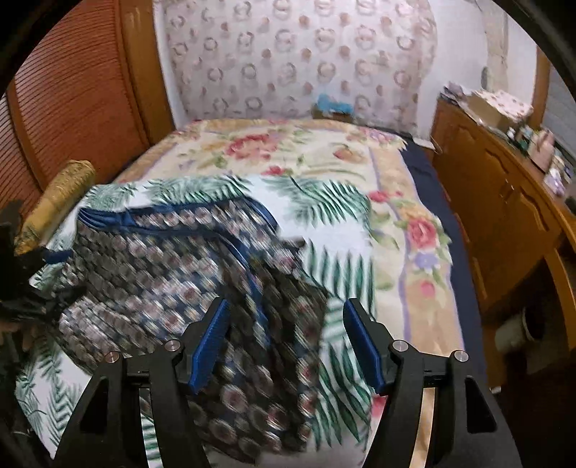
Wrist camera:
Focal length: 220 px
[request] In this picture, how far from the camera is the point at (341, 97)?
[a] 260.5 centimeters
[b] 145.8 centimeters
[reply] [b]
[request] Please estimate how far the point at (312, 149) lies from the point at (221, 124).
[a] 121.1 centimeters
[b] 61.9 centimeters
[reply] [b]
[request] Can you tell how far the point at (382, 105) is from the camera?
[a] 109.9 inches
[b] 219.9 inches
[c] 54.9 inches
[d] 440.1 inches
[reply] [c]
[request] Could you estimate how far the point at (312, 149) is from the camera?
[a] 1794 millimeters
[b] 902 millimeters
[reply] [b]
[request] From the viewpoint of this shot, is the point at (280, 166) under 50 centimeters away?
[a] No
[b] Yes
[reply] [a]
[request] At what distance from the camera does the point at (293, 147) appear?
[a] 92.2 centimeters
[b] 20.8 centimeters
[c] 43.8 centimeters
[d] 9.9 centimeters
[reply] [a]
